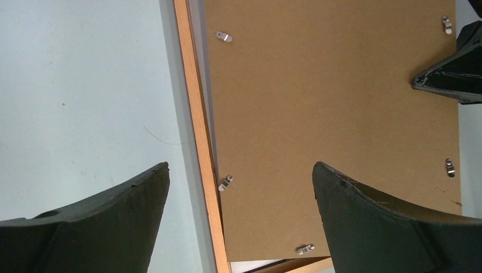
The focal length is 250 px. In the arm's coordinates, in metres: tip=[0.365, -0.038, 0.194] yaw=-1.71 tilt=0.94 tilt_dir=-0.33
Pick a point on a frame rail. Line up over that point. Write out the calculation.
Frame rail: pixel (196, 131)
Where the gripper would land: (208, 157)
Offset right in the picture ≈ -0.014 m
Offset up in the picture ≈ 0.034 m
Picture right, in the arm's axes = (cos(yaw), sin(yaw)) = (cos(-1.71), sin(-1.71)) = (-0.139, -0.990)
Picture up, in the arm's axes = (-sin(yaw), cos(yaw)) = (0.990, -0.139)
Move = offset right · picture right + offset up · picture up = -0.014 · (-0.139, -0.990) + 0.034 · (0.990, -0.139) = (0.036, 0.009) m
Goal = tip + move = (0.365, -0.038) + (0.036, 0.009) = (0.401, -0.029) m
Length of the move = √(0.036² + 0.009²) = 0.037 m
Lined up to begin with (within 0.02 m)? 0.037 ≥ 0.02, so no
